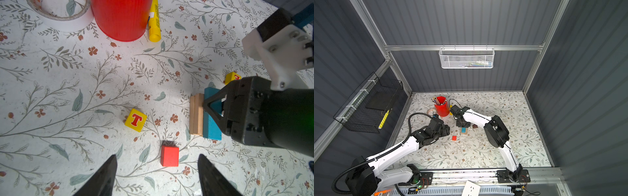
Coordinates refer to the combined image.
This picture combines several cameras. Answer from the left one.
Do you know how far the fingertips are from the tan planks at x=196, y=113 (cm)? Answer in a sentence. The gap is 14.8 centimetres.
Whether the red cube at x=169, y=156 is to the gripper's right. True or false? true
After a 4 centimetres push forward along its pointing axis, is the end effector still shy of the red cube at x=169, y=156? True or false? true
